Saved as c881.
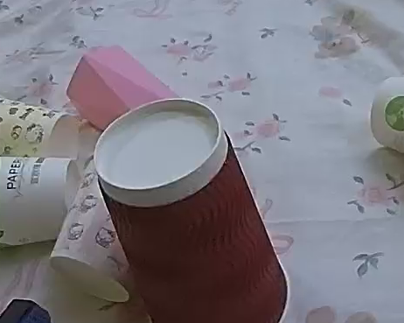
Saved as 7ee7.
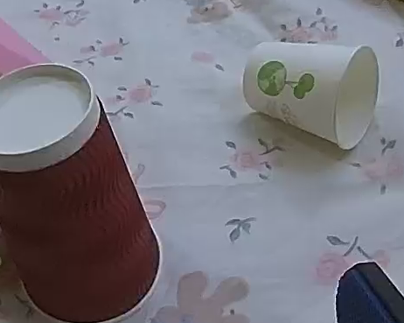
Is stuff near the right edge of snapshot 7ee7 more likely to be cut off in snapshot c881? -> yes
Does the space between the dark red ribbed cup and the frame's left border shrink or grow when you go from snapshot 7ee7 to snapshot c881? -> grow
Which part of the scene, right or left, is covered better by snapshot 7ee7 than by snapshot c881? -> right
